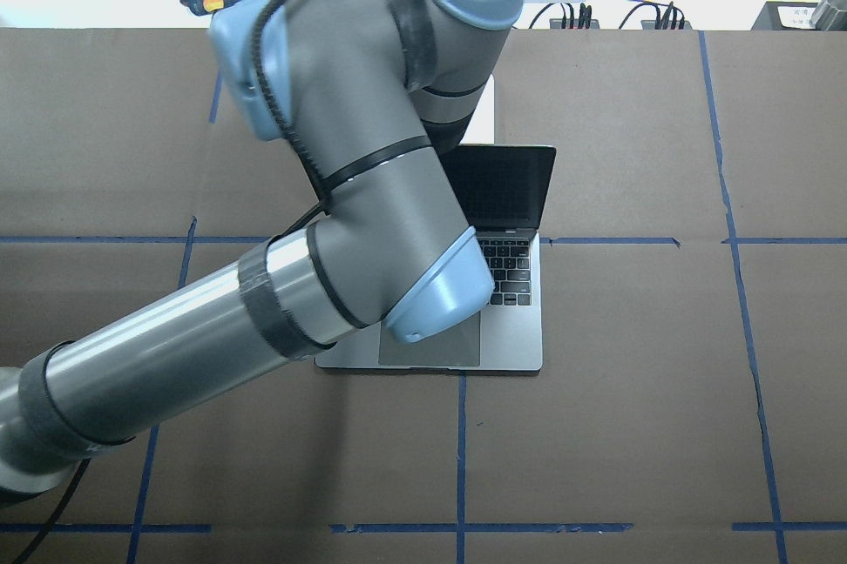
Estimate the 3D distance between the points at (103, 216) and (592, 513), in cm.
81.4
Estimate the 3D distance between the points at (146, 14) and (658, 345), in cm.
114.9
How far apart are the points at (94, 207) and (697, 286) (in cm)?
89.6
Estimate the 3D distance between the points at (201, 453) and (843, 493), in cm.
82.4
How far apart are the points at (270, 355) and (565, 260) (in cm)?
57.3
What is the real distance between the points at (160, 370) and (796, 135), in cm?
97.4
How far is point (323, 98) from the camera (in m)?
0.336
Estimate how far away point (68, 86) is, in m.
0.985
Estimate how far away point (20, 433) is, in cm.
39.6
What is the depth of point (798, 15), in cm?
109.8
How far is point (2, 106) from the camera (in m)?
0.977
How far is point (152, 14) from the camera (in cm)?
119.2
